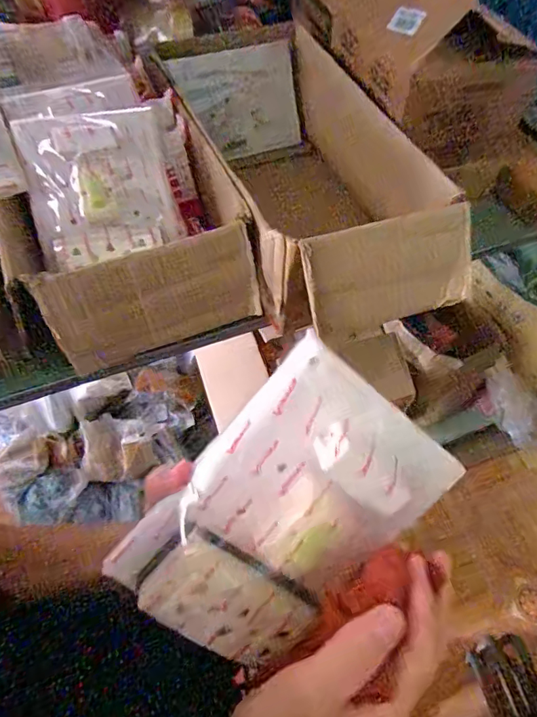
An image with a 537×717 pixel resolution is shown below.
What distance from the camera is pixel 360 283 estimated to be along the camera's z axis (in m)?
0.484

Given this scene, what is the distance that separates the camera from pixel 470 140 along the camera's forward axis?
63.7 cm

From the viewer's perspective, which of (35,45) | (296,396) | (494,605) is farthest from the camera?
(494,605)

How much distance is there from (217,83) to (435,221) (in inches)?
16.41

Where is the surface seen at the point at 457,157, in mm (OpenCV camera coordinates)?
(266, -280, 655)

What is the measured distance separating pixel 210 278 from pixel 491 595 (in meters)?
1.052

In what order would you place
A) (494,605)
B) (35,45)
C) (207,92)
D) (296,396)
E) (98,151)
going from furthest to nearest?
1. (494,605)
2. (207,92)
3. (35,45)
4. (98,151)
5. (296,396)

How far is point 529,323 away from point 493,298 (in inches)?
3.61

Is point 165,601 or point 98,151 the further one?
point 98,151

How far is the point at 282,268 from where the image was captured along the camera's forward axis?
0.475 m

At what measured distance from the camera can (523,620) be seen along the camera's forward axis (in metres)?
1.021

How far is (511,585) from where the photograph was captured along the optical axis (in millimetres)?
1084

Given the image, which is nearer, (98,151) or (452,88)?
(98,151)

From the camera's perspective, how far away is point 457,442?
1.124 metres

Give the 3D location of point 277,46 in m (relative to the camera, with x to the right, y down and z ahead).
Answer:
(0.014, -0.442, 0.680)

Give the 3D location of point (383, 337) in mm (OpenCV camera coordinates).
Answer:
(238, -42, 959)

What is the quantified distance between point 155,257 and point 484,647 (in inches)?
38.15

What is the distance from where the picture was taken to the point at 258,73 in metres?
0.702

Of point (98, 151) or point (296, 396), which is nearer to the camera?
point (296, 396)

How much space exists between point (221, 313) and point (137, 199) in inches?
5.68

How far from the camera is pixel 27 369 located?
0.497 m

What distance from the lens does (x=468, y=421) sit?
1093 millimetres

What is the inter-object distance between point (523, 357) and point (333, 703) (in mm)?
964
